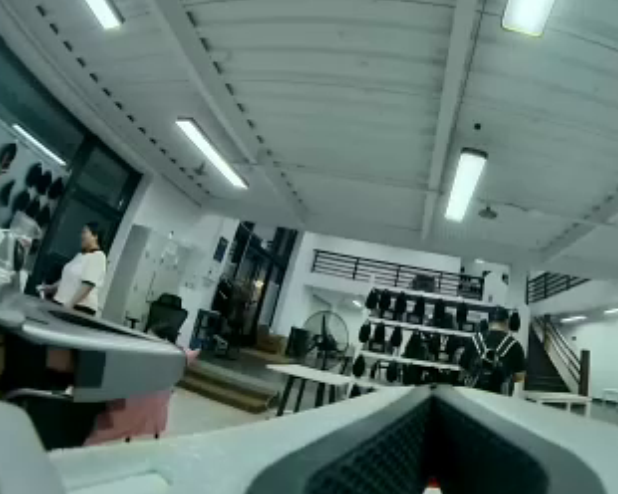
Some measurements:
The camera is separated from point 160,176 by 4.57 m.
Judging by eye, point 278,126 is 2.93 m from the camera.
The distance of point 393,108 from point 381,170 is about 0.94 m.
The depth at point 615,8 is 0.73 m.
In this image, the depth of point 393,108 is roughly 2.16 m.
Judging by eye, point 483,120 is 1.88 m from the camera.
The range from the camera to point 381,170 is 3.06 m.
